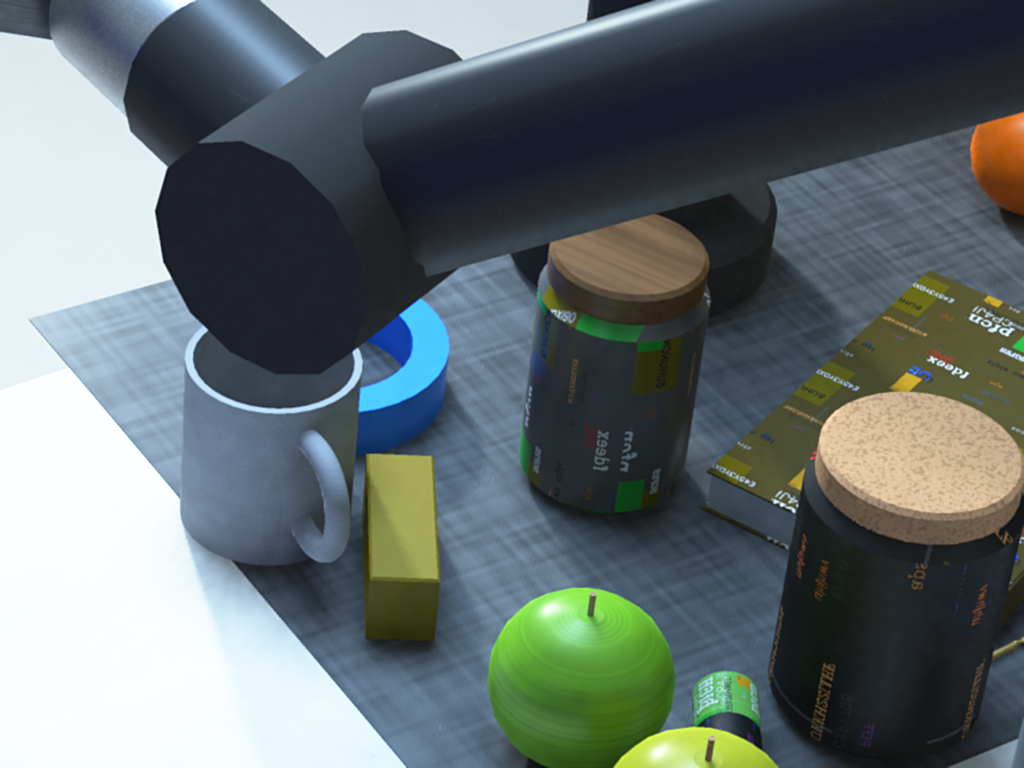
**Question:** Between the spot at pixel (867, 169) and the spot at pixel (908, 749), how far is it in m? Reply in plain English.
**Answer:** The distance separating the spot at pixel (908, 749) and the spot at pixel (867, 169) is roughly 0.43 metres.

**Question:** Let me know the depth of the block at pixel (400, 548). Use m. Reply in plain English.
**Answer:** The estimated depth of the block at pixel (400, 548) from the camera is 1.28 metres.

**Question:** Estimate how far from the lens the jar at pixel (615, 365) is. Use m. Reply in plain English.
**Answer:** Measured from the camera, the jar at pixel (615, 365) is 1.31 metres away.

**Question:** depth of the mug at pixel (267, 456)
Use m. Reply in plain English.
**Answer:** The estimated depth of the mug at pixel (267, 456) from the camera is 1.28 metres.

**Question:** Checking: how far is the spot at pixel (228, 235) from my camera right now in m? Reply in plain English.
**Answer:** From the viewpoint of this photo, the spot at pixel (228, 235) is 0.86 metres away.

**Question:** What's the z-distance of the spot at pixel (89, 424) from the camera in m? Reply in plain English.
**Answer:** Judging by eye, the spot at pixel (89, 424) is 1.38 metres from the camera.

